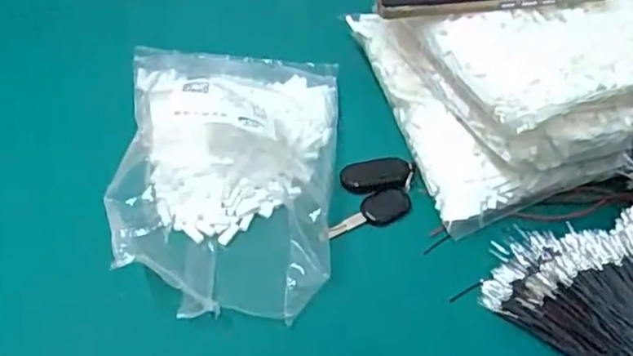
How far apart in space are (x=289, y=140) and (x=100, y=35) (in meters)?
0.35

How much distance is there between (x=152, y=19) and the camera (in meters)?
0.73

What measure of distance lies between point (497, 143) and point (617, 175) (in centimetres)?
15.0

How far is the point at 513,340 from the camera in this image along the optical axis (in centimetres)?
43.1

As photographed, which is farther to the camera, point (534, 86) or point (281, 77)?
point (281, 77)

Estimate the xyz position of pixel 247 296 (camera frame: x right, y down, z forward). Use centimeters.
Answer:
(-4.7, 8.1, 41.4)

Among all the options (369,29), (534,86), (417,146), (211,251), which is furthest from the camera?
(369,29)

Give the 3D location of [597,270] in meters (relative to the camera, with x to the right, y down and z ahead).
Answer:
(0.179, 0.059, 0.388)

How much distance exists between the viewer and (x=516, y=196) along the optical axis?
48.4 centimetres

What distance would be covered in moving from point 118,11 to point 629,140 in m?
0.56

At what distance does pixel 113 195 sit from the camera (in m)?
0.40

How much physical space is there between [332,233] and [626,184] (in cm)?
26.1

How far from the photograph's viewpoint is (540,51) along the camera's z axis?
42.1 centimetres

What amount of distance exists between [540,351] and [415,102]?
0.22m

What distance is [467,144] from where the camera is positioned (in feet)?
1.60

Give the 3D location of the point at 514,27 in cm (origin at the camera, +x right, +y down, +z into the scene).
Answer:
(14.4, -11.0, 44.4)

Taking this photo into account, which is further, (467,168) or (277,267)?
(467,168)

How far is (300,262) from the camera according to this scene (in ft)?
1.44

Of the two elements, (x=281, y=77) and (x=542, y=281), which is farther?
(x=281, y=77)

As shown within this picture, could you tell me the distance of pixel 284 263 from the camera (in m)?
0.43

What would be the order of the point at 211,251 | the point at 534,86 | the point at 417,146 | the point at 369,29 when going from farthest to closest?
1. the point at 369,29
2. the point at 417,146
3. the point at 211,251
4. the point at 534,86

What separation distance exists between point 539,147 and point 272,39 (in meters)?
0.44

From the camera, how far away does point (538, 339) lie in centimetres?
42.3
